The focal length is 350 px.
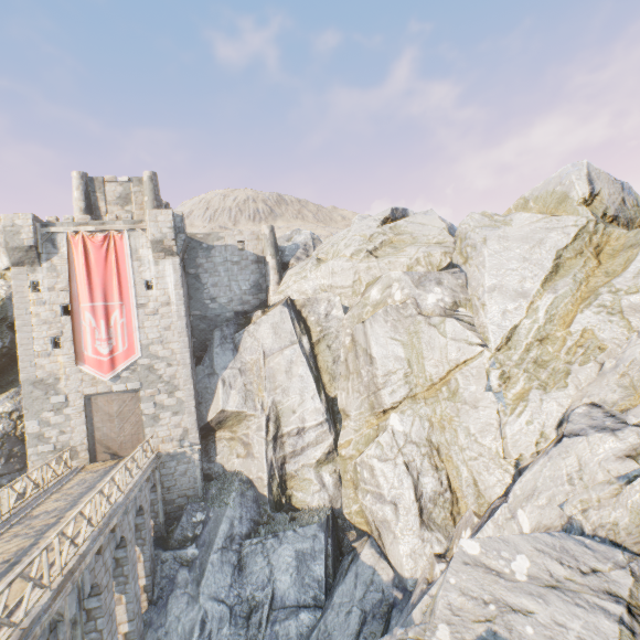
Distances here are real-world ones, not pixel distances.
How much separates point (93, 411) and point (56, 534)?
43.0 ft

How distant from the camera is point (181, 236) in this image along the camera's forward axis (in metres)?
22.7

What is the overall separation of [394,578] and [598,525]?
9066 mm

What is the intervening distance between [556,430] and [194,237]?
79.2 ft

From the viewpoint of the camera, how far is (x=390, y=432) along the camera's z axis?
1665 cm

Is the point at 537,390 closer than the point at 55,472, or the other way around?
the point at 537,390

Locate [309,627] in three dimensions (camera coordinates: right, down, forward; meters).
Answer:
(-0.43, 12.96, 14.81)

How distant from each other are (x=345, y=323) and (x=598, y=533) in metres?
16.2

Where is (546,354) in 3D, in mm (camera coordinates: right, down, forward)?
(9084, 1396, 14034)

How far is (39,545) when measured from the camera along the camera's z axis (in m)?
11.5

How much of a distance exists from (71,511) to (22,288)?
529 inches

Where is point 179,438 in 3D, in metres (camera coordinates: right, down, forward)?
(-8.60, 7.27, 21.66)

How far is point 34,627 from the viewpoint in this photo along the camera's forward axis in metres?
7.98

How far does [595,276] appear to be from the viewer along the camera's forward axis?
587 inches

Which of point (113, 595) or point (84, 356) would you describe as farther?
point (84, 356)

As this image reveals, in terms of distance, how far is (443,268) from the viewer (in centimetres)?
2126

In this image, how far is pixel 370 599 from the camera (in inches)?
563

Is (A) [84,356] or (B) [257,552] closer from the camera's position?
(B) [257,552]

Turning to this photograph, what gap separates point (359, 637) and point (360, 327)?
1383cm

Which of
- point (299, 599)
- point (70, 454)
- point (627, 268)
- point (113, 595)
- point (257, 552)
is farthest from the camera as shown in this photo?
point (70, 454)

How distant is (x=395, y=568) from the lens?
14597mm

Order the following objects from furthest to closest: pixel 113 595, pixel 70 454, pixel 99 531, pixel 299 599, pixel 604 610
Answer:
pixel 70 454 > pixel 299 599 > pixel 113 595 > pixel 99 531 > pixel 604 610

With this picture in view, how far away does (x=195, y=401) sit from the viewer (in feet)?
73.9
